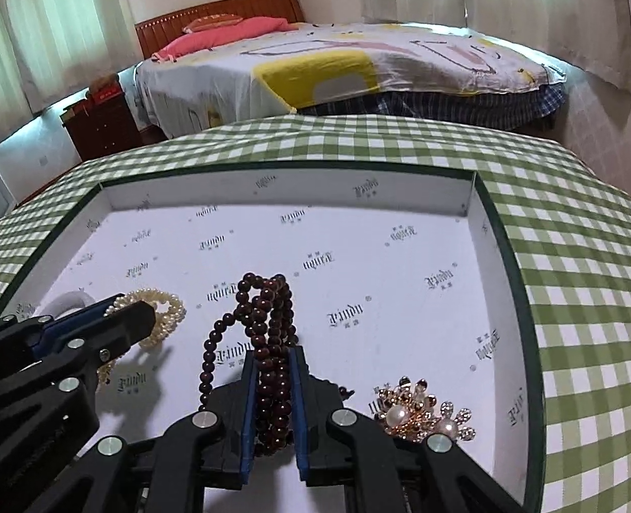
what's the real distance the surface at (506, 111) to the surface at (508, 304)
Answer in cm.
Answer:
roughly 97.0 cm
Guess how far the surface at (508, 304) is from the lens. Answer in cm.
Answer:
12.6 cm.
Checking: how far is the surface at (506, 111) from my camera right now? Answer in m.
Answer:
I'd say 0.772 m.
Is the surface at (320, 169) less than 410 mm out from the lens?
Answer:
yes
